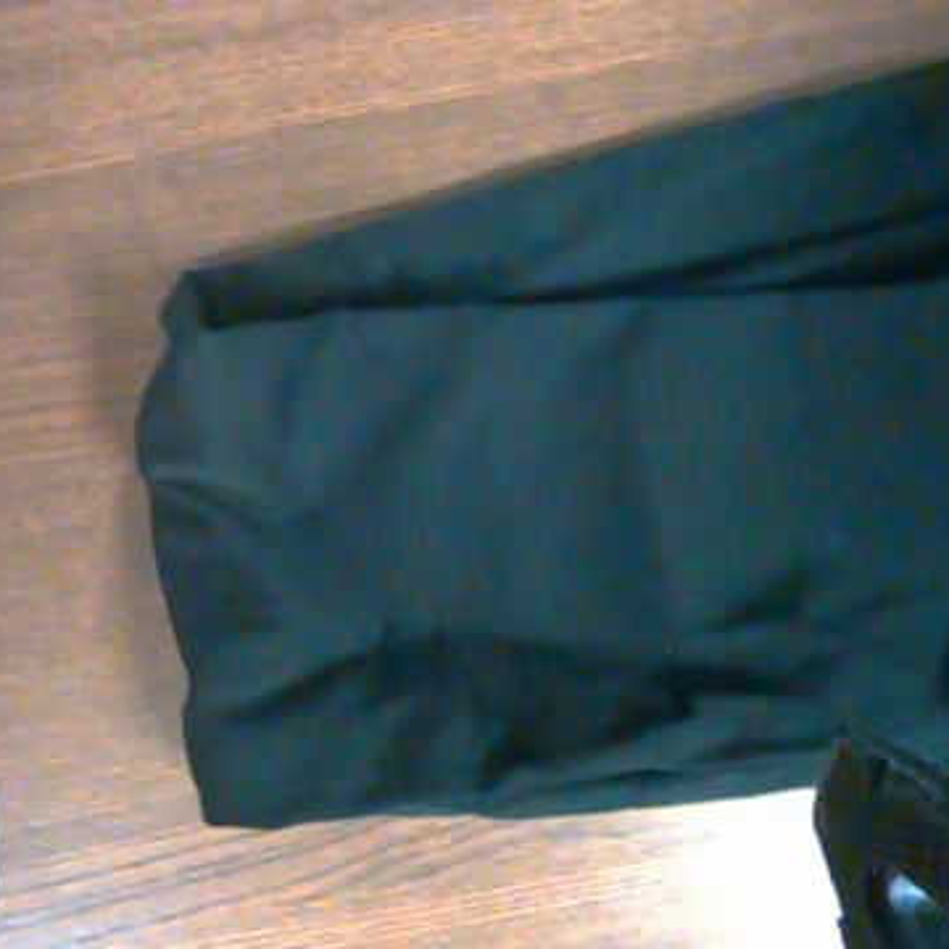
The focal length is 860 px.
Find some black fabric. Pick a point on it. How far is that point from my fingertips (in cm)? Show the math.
Where the fingertips would meet: at (403, 779), depth: about 9.5 cm
Black fabric: at (652, 449), depth: about 28.8 cm
Forward = object depth - fingertip depth = 28.8 - 9.5 = 19.3 cm
Right of the fingertips: about 8.2 cm
Down from the fingertips: about -4.3 cm
Distance = sqrt(forward^2 + right^2 + down^2) = sqrt(19.3^2 + 8.2^2 + (-4.3)^2) = 21.4 cm
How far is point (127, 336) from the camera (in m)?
0.31
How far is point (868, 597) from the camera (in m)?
0.28
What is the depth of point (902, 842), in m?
0.08
